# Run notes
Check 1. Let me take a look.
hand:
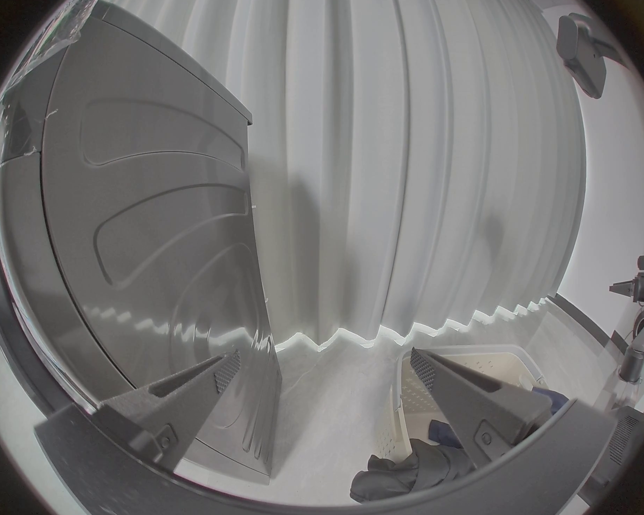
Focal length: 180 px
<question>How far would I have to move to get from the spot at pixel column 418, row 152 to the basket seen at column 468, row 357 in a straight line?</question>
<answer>It comes to 640 millimetres.</answer>
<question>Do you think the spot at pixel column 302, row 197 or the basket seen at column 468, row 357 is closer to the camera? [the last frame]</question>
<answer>The basket seen at column 468, row 357, I think.</answer>
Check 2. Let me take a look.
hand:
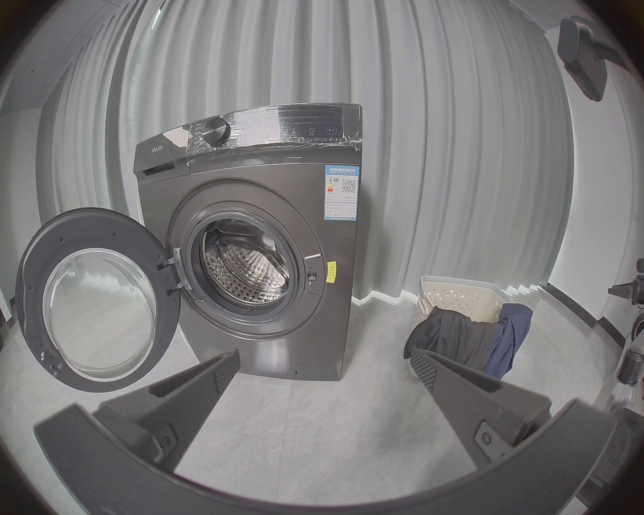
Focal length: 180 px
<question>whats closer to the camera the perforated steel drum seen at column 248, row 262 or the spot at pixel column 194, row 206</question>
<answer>The spot at pixel column 194, row 206.</answer>
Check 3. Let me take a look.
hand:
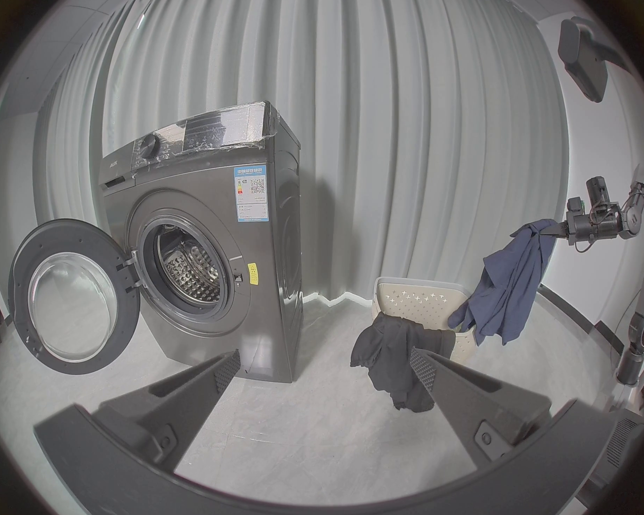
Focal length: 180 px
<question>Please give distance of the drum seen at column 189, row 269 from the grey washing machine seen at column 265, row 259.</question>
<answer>576 millimetres or so.</answer>
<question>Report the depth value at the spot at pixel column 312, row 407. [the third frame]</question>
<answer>I'd say 516 millimetres.</answer>
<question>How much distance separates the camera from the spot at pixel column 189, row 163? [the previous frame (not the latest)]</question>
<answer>It's roughly 326 millimetres from the lens.</answer>
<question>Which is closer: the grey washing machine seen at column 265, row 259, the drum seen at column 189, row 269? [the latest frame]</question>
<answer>The grey washing machine, I think.</answer>
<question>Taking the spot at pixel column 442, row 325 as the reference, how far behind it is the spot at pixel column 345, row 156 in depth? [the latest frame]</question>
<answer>The spot at pixel column 345, row 156 is farther by 137 millimetres.</answer>
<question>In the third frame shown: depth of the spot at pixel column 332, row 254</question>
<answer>It's roughly 973 millimetres from the lens.</answer>
